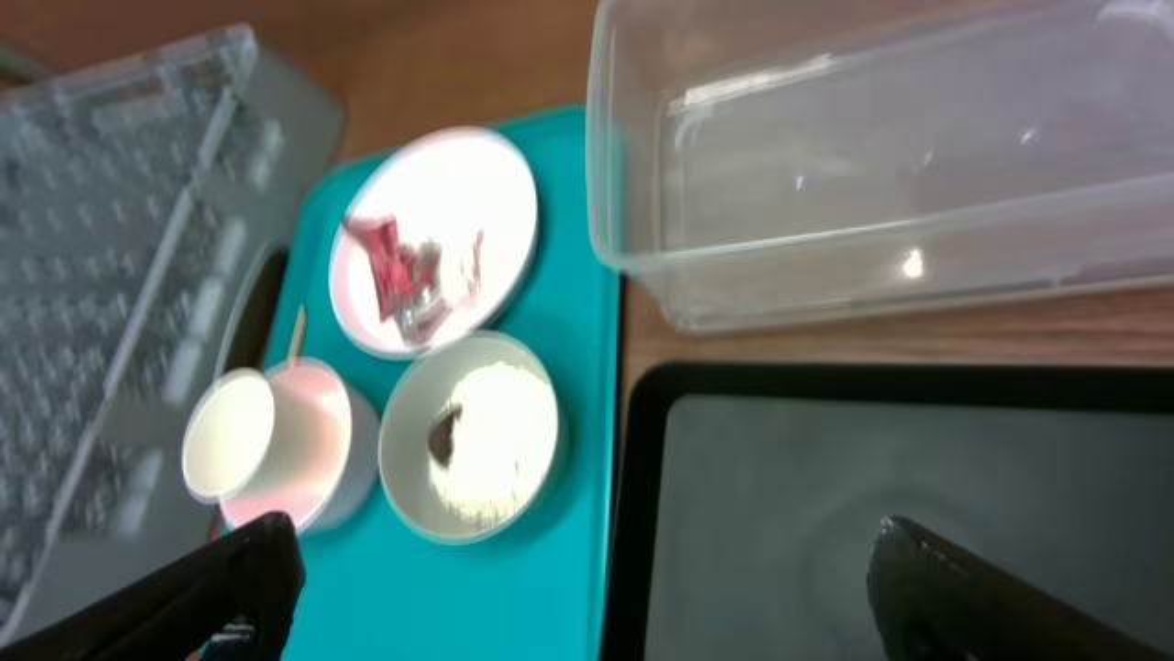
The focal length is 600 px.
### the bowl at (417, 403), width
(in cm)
11.7

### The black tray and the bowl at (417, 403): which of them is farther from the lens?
bowl

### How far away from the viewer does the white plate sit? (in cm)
47.8

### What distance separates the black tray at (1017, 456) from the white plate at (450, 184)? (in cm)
40.8

